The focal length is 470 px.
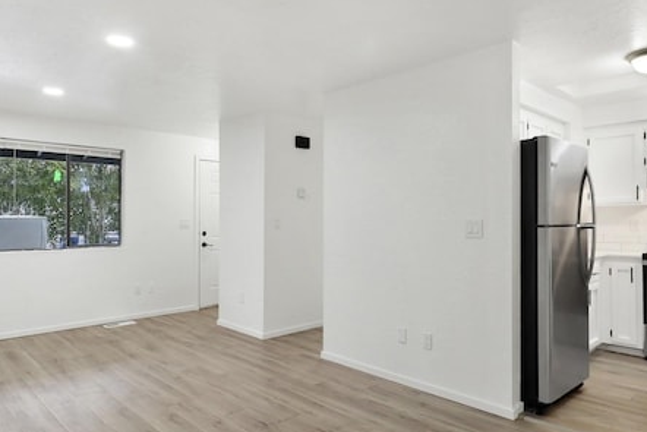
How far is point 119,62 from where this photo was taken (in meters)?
3.33

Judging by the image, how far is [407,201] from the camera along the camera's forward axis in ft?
11.8

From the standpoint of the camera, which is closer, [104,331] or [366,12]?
[366,12]

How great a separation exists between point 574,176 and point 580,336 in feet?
3.74

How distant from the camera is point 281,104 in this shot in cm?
473

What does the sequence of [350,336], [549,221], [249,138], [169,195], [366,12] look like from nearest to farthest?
[366,12] → [549,221] → [350,336] → [249,138] → [169,195]

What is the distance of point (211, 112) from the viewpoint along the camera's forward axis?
16.3 ft

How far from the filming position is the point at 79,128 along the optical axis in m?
5.41

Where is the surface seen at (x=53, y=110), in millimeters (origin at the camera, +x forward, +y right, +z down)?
(4825, -2857, -1114)

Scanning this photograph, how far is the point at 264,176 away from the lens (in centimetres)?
499

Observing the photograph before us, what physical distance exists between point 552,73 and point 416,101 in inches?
44.0

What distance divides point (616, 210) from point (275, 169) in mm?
3557

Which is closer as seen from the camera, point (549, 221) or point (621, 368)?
point (549, 221)

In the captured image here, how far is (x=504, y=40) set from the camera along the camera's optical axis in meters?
3.02

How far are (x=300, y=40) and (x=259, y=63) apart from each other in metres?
0.54

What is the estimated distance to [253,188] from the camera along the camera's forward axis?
16.8ft

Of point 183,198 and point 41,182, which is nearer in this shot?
point 41,182

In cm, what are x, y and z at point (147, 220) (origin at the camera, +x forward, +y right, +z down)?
(596, -229, 6)

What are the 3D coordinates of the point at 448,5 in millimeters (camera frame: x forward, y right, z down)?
(2522, 661, -1121)

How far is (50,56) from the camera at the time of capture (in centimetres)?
318

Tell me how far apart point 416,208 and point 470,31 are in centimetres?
127

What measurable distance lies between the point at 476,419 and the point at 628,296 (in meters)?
2.36

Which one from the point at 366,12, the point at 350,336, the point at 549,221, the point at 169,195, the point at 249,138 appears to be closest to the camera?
the point at 366,12
